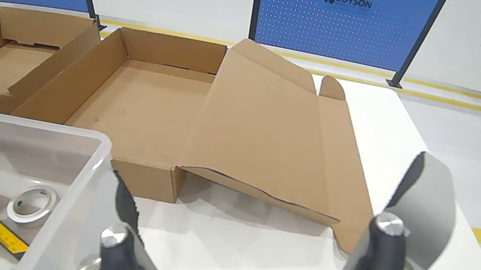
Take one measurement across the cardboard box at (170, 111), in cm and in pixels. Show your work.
Physical size ≈ 47.9 cm
Edge pixels: (51, 80), (360, 162)
Apparent size = sqrt((360 - 51)^2 + (162 - 80)^2) = 320 px
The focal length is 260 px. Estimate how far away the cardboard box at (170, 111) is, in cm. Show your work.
Depth = focal length * physical size / apparent size = 260 * 47.9 / 320 = 38.9 cm
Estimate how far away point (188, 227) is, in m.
0.30
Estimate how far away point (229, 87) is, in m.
0.40
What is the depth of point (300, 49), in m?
2.41
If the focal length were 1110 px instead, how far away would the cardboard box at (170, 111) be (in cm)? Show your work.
Depth = focal length * physical size / apparent size = 1110 * 47.9 / 320 = 166.2 cm
